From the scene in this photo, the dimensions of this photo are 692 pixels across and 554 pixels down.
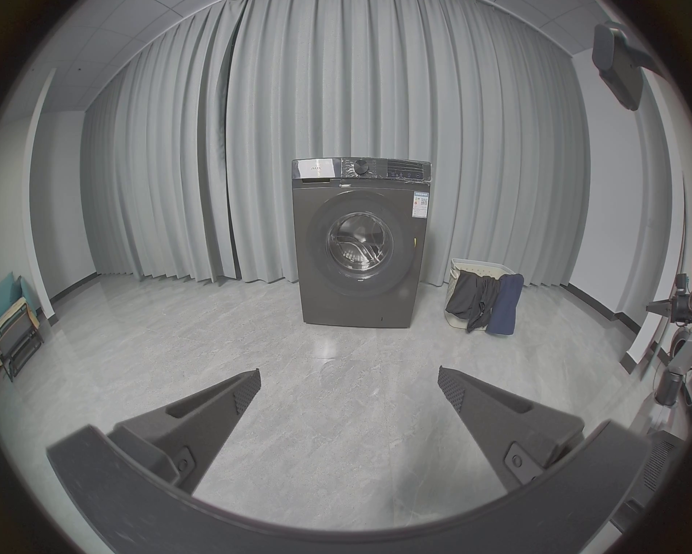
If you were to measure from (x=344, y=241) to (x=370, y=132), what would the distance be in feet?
2.763

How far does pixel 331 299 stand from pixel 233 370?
572 millimetres

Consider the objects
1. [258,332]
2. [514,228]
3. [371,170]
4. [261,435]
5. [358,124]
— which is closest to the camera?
[261,435]

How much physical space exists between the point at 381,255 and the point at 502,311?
0.711 meters

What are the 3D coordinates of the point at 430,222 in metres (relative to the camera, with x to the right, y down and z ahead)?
(0.653, -0.417, 1.355)

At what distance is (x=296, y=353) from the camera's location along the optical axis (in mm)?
838

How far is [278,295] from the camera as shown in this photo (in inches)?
53.22

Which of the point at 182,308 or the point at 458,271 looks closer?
the point at 458,271

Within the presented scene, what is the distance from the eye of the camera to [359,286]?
880 millimetres

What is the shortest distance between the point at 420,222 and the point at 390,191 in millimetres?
185

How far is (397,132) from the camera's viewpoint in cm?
103.9

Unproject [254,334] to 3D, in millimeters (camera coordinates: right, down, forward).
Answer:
(-493, 314, 942)

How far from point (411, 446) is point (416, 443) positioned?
1.8cm

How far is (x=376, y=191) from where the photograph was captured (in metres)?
0.730

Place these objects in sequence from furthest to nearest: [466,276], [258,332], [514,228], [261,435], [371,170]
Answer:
[514,228] → [258,332] → [466,276] → [371,170] → [261,435]

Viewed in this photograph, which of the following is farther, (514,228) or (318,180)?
(514,228)

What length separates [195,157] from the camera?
100.6 cm

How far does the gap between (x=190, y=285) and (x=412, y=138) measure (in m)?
2.201

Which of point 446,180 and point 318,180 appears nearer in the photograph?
point 318,180

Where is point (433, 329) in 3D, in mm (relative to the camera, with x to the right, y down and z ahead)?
(495, 299, 995)

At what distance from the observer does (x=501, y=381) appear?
2.035 feet

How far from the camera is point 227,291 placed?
1376 millimetres

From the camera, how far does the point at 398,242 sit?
784 millimetres
